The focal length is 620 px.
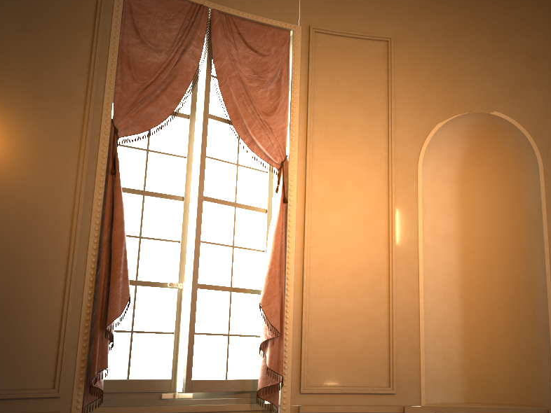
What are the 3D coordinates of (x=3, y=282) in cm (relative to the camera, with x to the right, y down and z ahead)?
(-147, 41, 349)

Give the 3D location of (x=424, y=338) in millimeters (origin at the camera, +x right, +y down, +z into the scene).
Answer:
(1122, 997, 4605)

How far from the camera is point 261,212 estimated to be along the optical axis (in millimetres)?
4737

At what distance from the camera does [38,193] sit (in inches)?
146

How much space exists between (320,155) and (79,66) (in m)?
1.79

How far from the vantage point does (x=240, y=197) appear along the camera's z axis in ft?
15.3

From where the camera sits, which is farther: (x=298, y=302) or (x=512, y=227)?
(x=512, y=227)

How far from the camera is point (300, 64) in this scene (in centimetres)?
486

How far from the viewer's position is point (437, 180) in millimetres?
5116

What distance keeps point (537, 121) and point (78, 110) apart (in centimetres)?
334

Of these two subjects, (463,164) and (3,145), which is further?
(463,164)

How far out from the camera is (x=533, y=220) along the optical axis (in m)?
4.72

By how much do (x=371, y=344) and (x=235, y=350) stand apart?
98 cm

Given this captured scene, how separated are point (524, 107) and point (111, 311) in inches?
134

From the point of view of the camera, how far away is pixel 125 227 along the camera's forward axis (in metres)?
3.91

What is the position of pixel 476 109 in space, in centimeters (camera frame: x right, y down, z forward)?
(160, -77, 486)

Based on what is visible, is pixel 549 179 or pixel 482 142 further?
pixel 482 142

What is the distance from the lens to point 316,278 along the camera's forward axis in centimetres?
451

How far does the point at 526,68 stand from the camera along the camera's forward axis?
4.85 meters

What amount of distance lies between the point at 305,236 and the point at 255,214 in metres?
0.44

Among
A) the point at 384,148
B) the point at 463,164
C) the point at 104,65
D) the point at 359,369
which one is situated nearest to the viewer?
the point at 104,65

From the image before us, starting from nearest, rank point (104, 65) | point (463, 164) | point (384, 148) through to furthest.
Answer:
point (104, 65) → point (384, 148) → point (463, 164)

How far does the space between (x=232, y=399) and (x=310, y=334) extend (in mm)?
700
